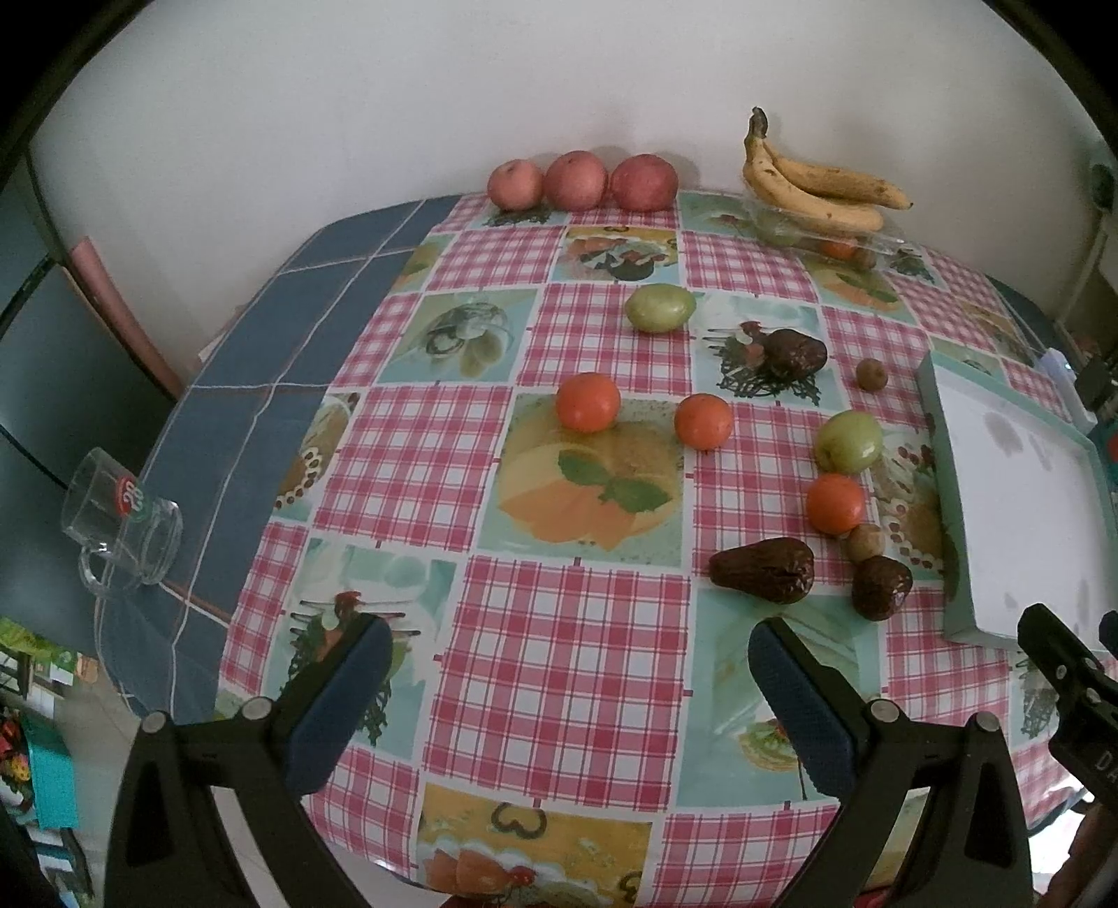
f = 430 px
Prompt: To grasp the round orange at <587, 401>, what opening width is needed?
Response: Approx. 0.039 metres.

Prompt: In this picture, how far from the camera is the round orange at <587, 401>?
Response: Approx. 0.252 metres.

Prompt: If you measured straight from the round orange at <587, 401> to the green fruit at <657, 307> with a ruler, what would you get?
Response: Approx. 0.101 metres.

